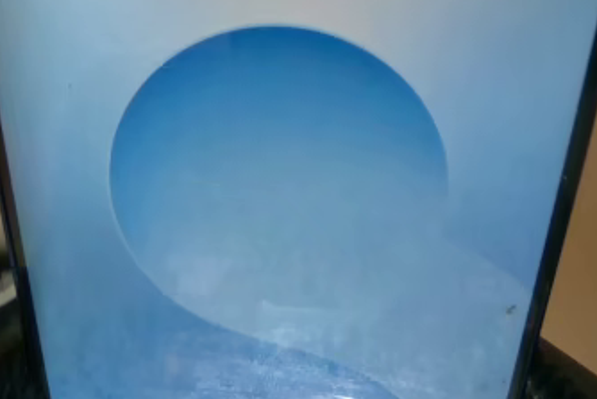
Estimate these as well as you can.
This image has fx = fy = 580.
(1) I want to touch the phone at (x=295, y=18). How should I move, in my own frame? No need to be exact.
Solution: Right by 0 centimeters / up by 6 centimeters / back by 0 centimeters.
